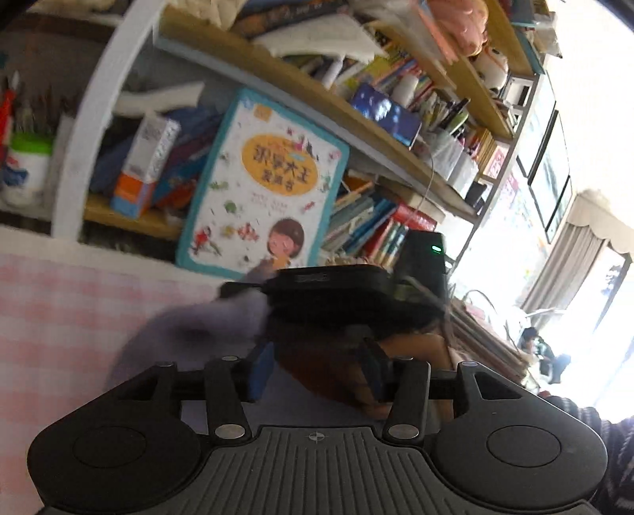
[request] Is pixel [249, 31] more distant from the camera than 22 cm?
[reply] yep
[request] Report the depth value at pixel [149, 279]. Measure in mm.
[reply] It's about 314 mm away.
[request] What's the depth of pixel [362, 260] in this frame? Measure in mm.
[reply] Roughly 676 mm from the viewpoint.
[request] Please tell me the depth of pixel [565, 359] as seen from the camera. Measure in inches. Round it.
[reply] 93 in from the camera.
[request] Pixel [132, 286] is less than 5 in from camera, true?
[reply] nope
